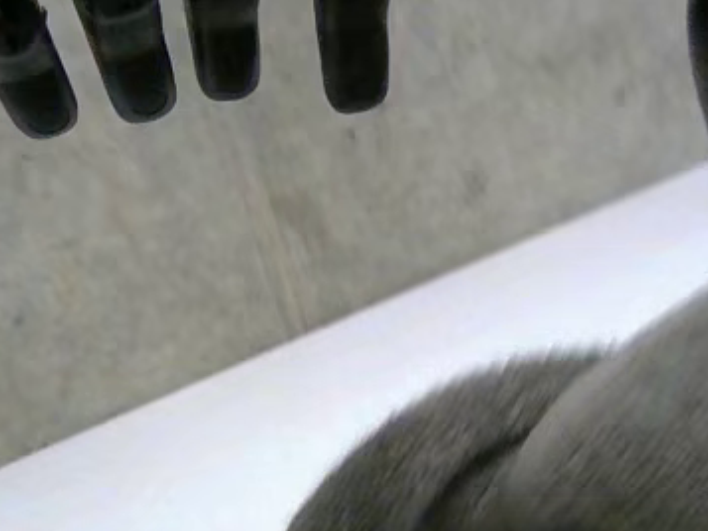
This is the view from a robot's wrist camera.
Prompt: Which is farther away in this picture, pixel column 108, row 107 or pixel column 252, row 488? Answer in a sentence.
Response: It's pixel column 108, row 107.

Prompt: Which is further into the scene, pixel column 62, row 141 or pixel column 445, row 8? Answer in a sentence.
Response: The farther one is pixel column 445, row 8.

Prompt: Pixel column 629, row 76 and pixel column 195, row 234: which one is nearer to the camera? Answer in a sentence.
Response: Pixel column 195, row 234 sits closer.

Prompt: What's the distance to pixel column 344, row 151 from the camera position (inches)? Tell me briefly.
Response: 27.3 inches from the camera.

